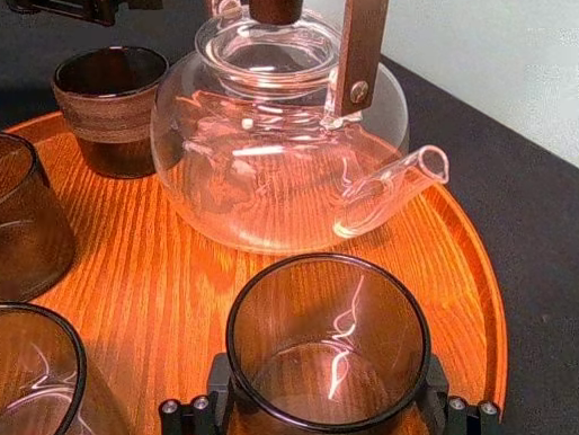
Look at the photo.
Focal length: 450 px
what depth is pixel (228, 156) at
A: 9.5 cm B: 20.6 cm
B

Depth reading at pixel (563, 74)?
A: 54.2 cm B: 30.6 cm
B

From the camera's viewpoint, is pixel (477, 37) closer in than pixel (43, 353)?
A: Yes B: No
B

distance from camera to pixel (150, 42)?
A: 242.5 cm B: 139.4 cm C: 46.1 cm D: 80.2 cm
C

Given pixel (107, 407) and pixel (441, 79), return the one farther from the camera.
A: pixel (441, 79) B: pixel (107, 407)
A

